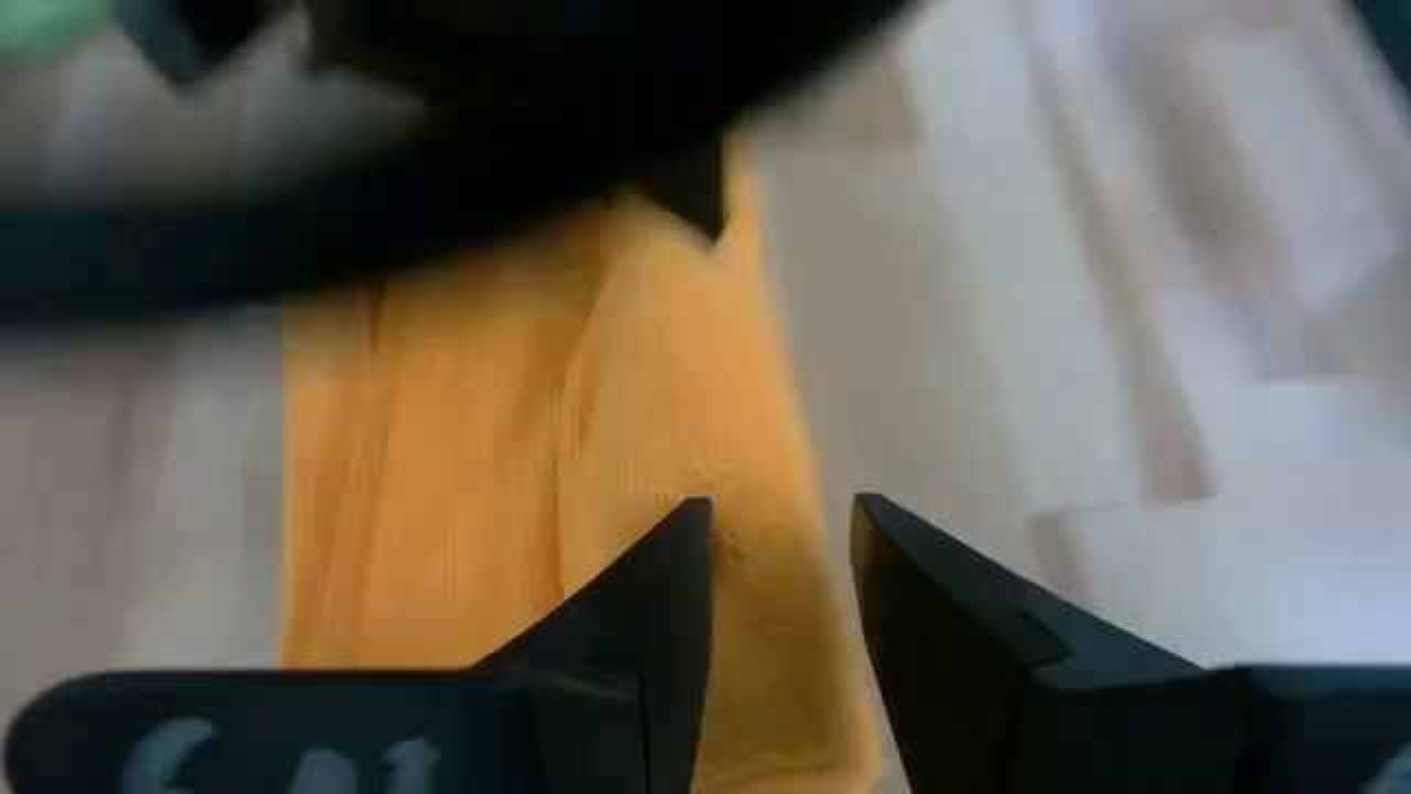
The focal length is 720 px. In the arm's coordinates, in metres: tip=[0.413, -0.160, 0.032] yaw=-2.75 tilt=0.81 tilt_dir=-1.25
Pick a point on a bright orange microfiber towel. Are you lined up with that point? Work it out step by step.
Bright orange microfiber towel: pixel (536, 393)
Where the gripper would land, going straight down: (759, 564)
Error right in the picture ≈ -0.045 m
Error up in the picture ≈ 0.036 m
Picture right, in the arm's axes = (cos(yaw), sin(yaw)) = (cos(-2.75), sin(-2.75)) = (-0.924, -0.382)
Picture up, in the arm's axes = (-sin(yaw), cos(yaw)) = (0.382, -0.924)
Move = error right × picture right + error up × picture up = -0.045 × (-0.924, -0.382) + 0.036 × (0.382, -0.924) = (0.055, -0.016) m
New position = tip + move = (0.413, -0.160) + (0.055, -0.016) = (0.468, -0.176) m
Distance to move = √(0.055² + (-0.016)²) = 0.057 m
Lined up (within 0.02 m)? 0.057 ≥ 0.02, so no
